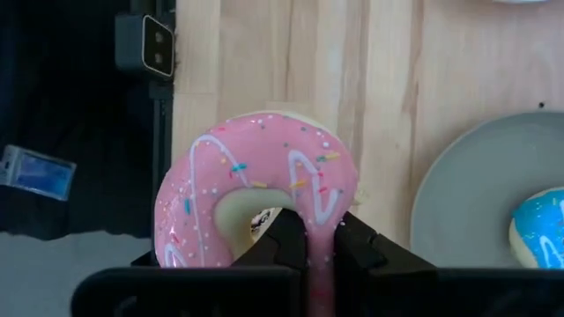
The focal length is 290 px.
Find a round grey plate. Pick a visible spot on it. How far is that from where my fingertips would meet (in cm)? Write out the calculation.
Where the fingertips would meet: pixel (311, 208), depth ~ 10.9 cm
Round grey plate: pixel (458, 188), depth ~ 24.5 cm
Forward = object depth - fingertip depth = 24.5 - 10.9 = 13.6 cm
Right of the fingertips ~ 14.1 cm
Down from the fingertips ~ 0.7 cm
Distance = sqrt(forward**2 + right**2 + down**2) = sqrt(13.6**2 + 14.1**2 + 0.7**2) = 19.6 cm
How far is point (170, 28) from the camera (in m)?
0.258
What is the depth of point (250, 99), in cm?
26.1
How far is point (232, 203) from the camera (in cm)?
9.2
